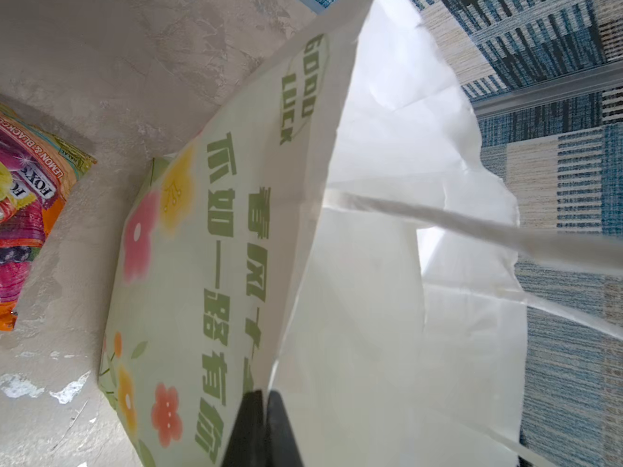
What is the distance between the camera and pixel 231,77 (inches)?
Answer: 14.1 inches
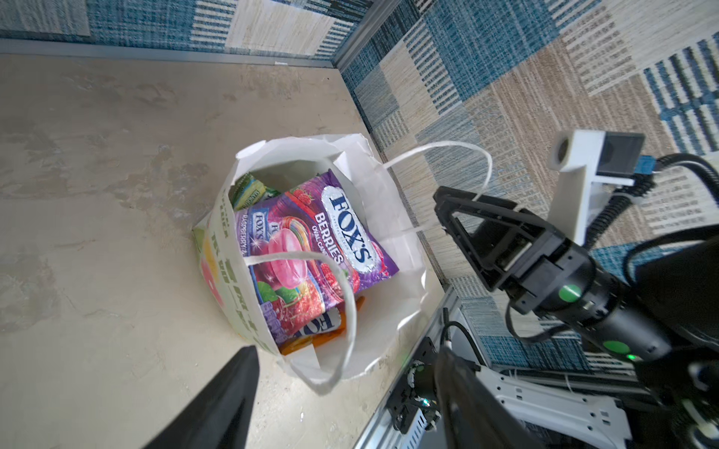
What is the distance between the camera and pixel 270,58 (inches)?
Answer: 23.4 inches
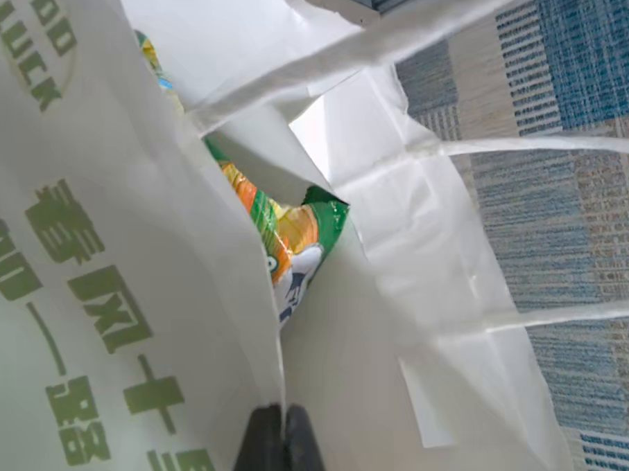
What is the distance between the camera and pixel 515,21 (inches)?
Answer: 28.6 inches
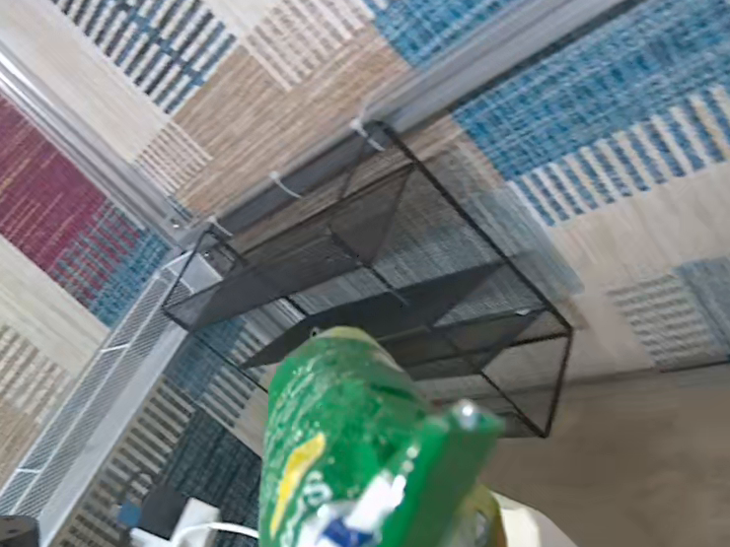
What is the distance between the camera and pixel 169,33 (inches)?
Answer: 26.1 inches
